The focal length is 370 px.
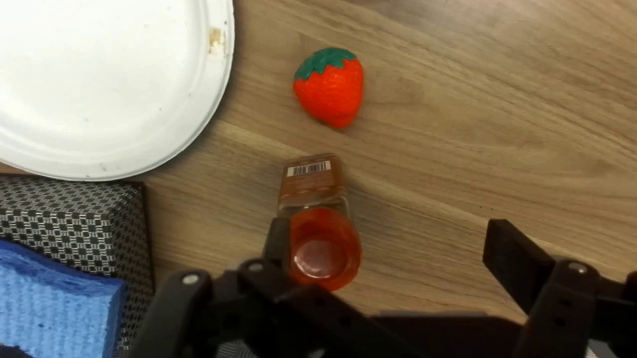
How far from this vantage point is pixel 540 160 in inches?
11.08

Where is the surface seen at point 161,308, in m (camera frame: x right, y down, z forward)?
(-0.041, 0.033, 0.095)

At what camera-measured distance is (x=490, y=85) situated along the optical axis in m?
0.259

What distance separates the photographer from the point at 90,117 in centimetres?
25.9

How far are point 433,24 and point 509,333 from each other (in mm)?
212

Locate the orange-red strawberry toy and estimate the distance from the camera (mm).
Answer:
[333, 89], 216 mm

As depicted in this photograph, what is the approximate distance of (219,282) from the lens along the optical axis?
0.115 m

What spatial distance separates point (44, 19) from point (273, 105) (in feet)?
0.508

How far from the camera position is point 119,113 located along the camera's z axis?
25.9 cm

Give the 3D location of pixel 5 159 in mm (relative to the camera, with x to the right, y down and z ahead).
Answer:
(-216, -15, 251)

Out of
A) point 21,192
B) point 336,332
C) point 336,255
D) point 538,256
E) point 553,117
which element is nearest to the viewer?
point 336,332

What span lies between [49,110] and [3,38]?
0.050 metres

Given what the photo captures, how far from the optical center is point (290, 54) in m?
0.248

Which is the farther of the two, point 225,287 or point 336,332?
point 225,287

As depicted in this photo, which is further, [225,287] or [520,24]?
[520,24]

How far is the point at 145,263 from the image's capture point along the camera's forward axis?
28.1 centimetres

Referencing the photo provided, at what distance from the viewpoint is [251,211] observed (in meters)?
0.293

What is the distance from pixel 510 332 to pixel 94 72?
27.8 centimetres
